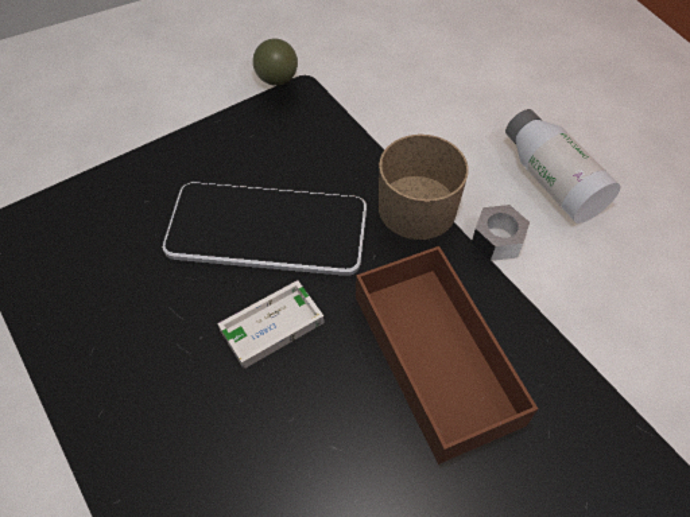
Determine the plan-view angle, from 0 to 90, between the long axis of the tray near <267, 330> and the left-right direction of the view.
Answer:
33 deg.
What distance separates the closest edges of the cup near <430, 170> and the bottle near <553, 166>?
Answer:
63 mm.
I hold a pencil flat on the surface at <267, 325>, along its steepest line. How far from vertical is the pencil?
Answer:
90 deg.
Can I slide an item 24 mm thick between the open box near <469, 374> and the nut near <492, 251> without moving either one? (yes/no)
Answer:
Yes.
